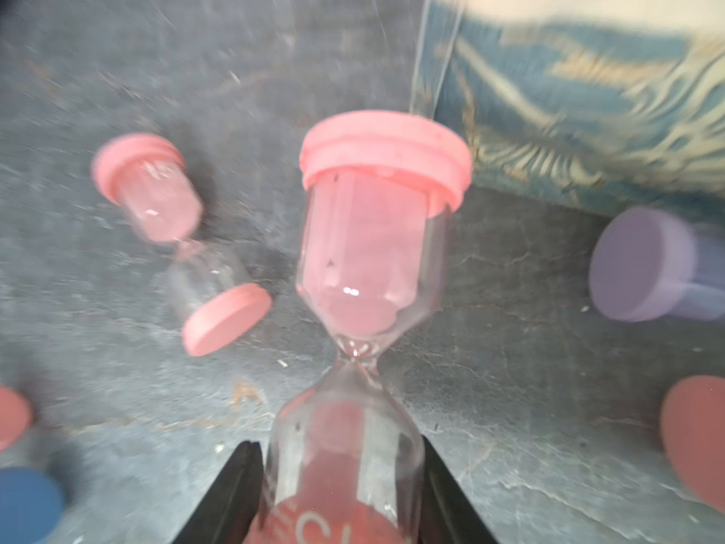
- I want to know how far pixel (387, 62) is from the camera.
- The camera is 19.0 cm from pixel (387, 62).
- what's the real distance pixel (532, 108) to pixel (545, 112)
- Around 0.5 cm.
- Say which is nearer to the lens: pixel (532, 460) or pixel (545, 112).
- Pixel (545, 112) is nearer the lens.
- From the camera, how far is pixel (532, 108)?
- The depth is 12.1 cm.
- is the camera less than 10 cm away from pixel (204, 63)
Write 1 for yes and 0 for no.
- 0
